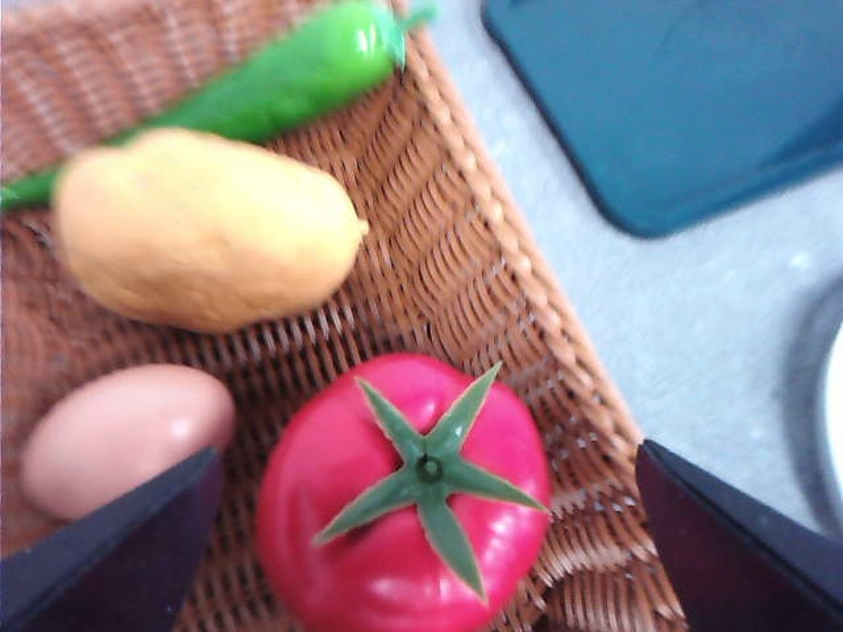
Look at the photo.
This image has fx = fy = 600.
Operator: If a spotlight crossed the photo starting at the left edge, would it light the green pepper @ [283, 82] before or after lighting the centre?
Robot: before
Operator: Would nudging the pale egg @ [123, 436] leftward in the camera's view give it more room from the green pepper @ [283, 82]?
Robot: yes
Operator: If objects in the photo were listed from top to bottom, which of the pale egg @ [123, 436] or the yellow-orange fruit @ [204, 228] would come earlier?
Robot: the yellow-orange fruit
Operator: To give the tomato @ [402, 494] more sideways clearance from the pale egg @ [123, 436], which way should the tomato @ [402, 494] be slid in the image, right or left?
Robot: right
Operator: Horizontally speaking, is the yellow-orange fruit @ [204, 228] between the tomato @ [402, 494] and the left edge of the image?
Robot: yes
